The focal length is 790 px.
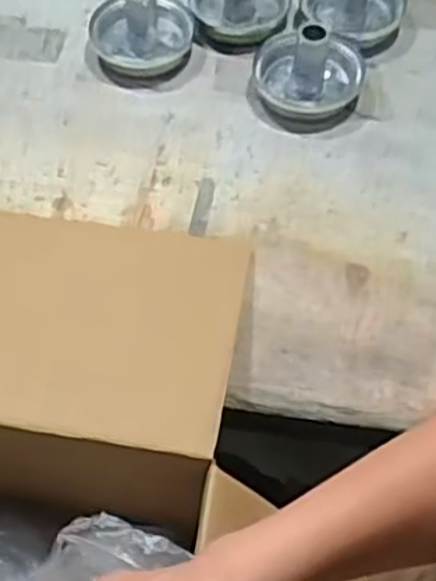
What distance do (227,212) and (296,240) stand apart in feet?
0.206

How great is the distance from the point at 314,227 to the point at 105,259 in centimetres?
17.8

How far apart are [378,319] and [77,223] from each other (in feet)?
0.837

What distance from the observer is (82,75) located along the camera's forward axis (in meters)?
0.775

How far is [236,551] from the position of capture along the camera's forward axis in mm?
408

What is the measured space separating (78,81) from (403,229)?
1.076 feet

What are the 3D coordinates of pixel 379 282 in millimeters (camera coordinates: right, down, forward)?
(126, -4, 641)

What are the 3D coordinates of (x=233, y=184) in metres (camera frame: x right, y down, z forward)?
(0.012, -0.086, 0.701)

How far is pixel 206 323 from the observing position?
0.722 meters

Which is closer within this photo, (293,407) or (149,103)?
(293,407)

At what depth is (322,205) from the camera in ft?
2.264

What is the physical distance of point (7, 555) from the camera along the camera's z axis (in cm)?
54.5

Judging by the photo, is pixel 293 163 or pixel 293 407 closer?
pixel 293 407

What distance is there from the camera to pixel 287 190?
0.697m

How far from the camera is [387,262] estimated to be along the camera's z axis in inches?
25.68

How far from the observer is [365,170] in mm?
719

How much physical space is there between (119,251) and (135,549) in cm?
29.6

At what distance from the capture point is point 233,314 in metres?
0.714

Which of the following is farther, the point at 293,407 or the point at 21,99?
the point at 21,99

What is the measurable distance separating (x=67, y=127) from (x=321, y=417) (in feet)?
1.155

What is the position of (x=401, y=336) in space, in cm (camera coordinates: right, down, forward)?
(13.8, 3.7, 61.2)
